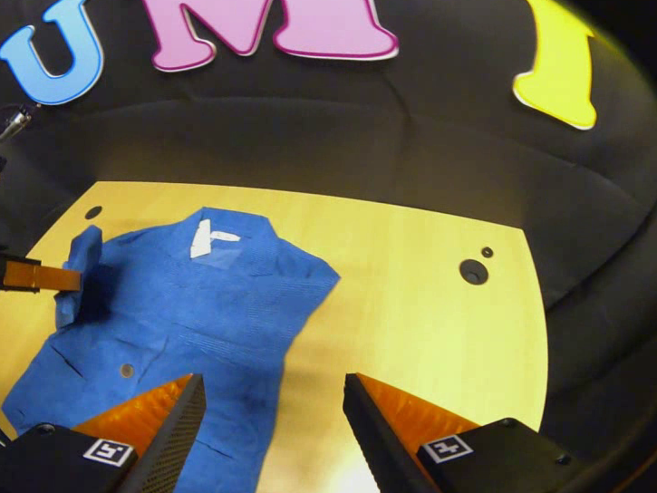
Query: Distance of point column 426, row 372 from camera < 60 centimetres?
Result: yes
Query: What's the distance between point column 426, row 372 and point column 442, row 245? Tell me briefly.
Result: Straight line: 25.4 centimetres.
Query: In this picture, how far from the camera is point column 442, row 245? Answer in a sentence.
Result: That's 49.6 centimetres.
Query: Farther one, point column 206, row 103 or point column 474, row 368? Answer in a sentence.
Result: It would be point column 206, row 103.
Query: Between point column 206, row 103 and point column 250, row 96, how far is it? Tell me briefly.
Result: About 8.3 centimetres.
